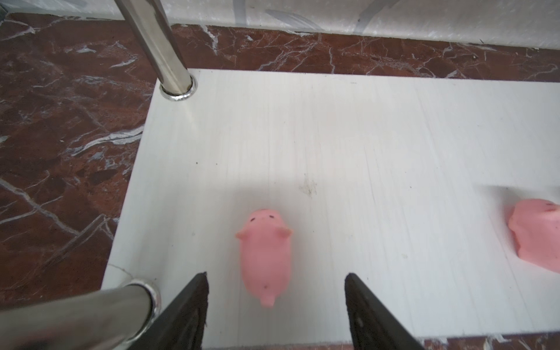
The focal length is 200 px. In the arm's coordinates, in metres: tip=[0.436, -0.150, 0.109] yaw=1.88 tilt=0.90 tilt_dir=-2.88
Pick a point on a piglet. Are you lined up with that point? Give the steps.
Piglet: at (265, 241)
Spot straight below the gripper: (276, 286)
Offset right in the picture ≈ -0.006 m
Offset up in the picture ≈ 0.021 m
Picture right, in the arm's axes = (cos(yaw), sin(yaw)) = (cos(1.88), sin(1.88)) = (-0.304, 0.953)
Picture up, in the arm's axes = (-sin(yaw), cos(yaw)) = (-0.953, -0.304)
Move = offset right * picture right + offset up * picture up = -0.006 * (-0.304, 0.953) + 0.021 * (-0.953, -0.304) = (-0.018, -0.012) m
New position = tip + move = (0.436, -0.150) + (-0.018, -0.012) = (0.418, -0.162) m
Distance to move = sqrt((-0.018)^2 + (-0.012)^2) = 0.022 m
Lined up (within 0.02 m)? 0.022 >= 0.02, so no
